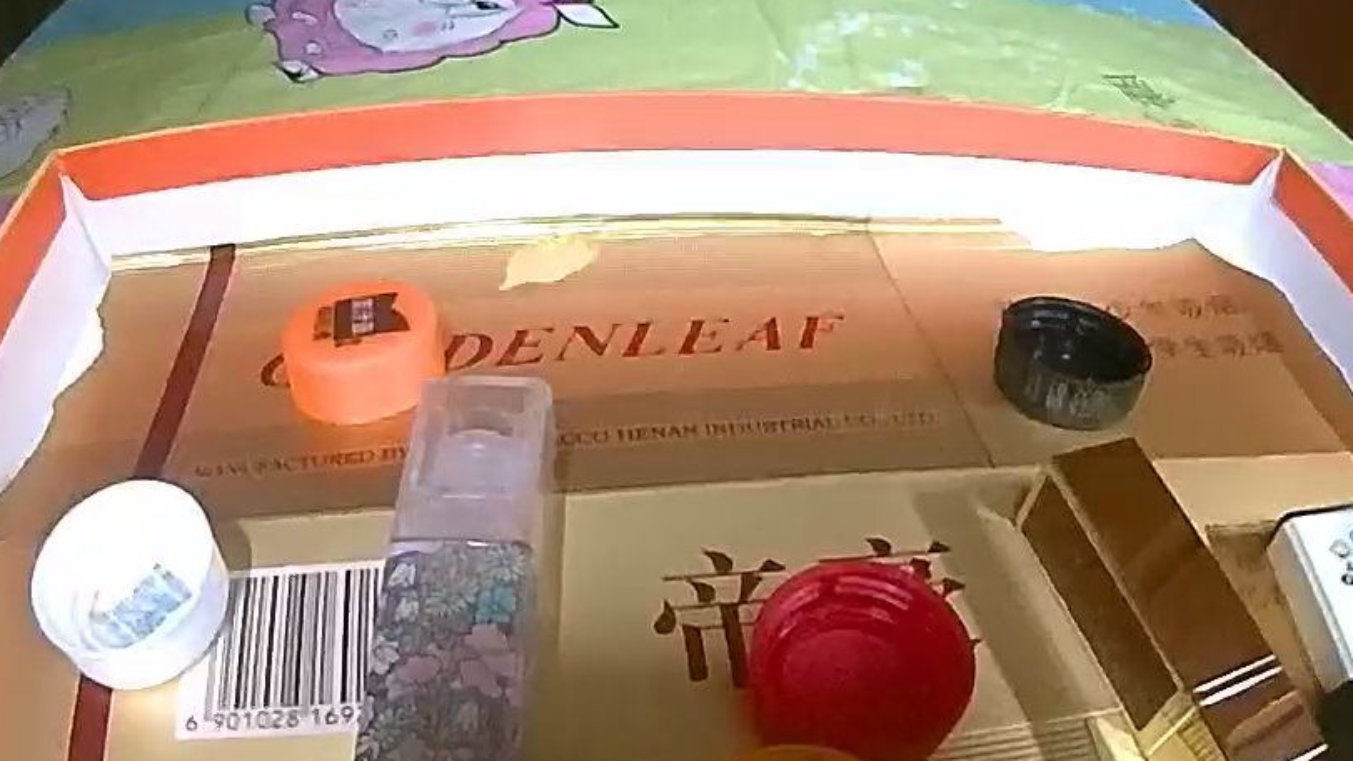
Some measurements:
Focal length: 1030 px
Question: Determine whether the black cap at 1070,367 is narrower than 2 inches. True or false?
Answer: True.

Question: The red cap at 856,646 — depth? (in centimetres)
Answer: 14.4 centimetres.

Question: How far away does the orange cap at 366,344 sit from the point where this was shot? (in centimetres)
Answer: 16.5 centimetres.

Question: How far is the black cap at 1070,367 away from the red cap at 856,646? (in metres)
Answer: 0.075 metres.

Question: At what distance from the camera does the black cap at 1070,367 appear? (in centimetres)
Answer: 18.5 centimetres.

